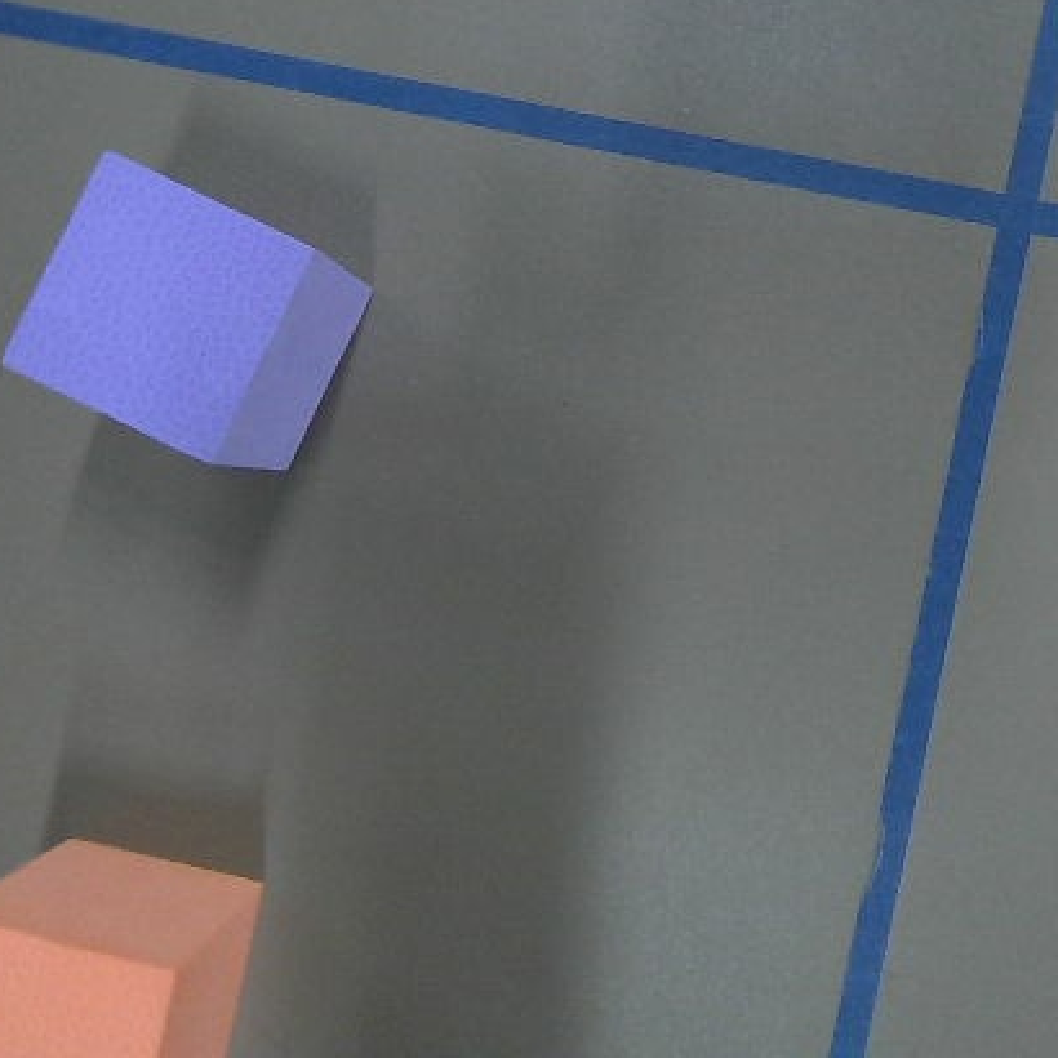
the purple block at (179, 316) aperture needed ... 3.1 inches
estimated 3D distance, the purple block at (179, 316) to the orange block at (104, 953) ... 6.3 inches
